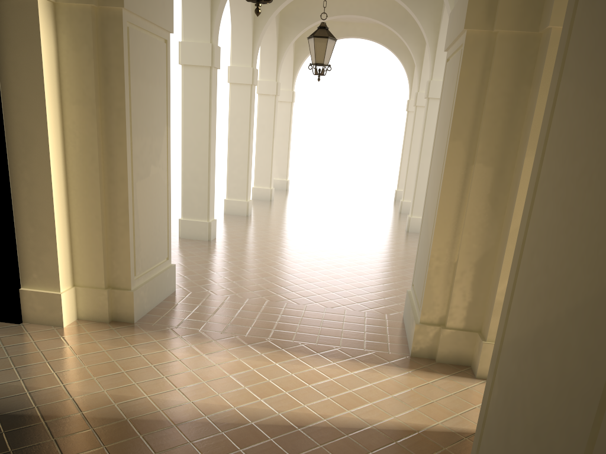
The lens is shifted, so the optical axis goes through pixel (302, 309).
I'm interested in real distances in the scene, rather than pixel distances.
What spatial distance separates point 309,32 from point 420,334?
18.2 meters

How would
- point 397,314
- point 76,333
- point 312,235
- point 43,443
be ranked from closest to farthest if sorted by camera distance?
point 43,443, point 76,333, point 397,314, point 312,235

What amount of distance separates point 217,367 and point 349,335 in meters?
1.98

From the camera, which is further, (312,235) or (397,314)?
(312,235)

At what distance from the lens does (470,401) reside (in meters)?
5.33

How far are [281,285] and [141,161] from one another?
10.5 feet

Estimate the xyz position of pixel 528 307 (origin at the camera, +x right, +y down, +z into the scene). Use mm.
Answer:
(1076, -12, 2477)

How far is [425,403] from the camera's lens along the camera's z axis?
17.1 ft

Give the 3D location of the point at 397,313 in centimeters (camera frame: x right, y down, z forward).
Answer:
(144, 5, 784)

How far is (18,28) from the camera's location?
5324 mm

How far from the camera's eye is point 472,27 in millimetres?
5146

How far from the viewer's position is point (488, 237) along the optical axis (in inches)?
225

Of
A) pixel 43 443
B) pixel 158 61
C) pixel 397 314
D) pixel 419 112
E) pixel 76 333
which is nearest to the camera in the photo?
pixel 43 443

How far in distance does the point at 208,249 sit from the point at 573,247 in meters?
9.32

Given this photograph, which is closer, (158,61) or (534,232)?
(534,232)

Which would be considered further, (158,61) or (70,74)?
(158,61)

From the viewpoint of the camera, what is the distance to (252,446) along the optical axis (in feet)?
14.0

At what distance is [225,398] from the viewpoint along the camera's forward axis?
4.99 m

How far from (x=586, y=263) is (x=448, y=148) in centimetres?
400

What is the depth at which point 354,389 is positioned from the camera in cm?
537

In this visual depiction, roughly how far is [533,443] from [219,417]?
3027 millimetres

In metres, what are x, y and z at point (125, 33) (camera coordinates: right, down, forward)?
(-1.93, -3.01, 5.65)

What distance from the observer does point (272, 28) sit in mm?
16623
